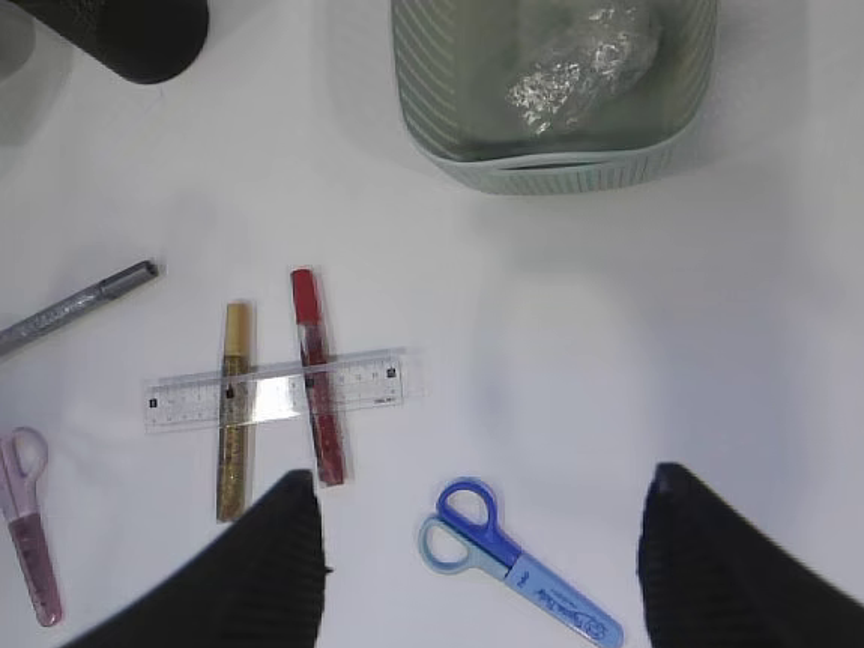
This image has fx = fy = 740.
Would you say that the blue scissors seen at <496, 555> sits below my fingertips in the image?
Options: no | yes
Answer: yes
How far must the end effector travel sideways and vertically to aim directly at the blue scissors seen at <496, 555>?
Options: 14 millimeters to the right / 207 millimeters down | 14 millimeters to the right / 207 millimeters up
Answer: 14 millimeters to the right / 207 millimeters down
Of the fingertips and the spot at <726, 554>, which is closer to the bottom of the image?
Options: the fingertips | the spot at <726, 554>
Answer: the spot at <726, 554>
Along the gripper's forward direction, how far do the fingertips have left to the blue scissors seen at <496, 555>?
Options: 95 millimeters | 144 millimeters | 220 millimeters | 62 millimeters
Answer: 220 millimeters
